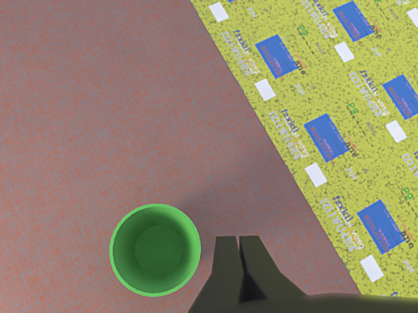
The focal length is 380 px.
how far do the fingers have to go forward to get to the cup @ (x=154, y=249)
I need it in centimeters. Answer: 30
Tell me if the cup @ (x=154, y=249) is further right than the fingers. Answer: nope
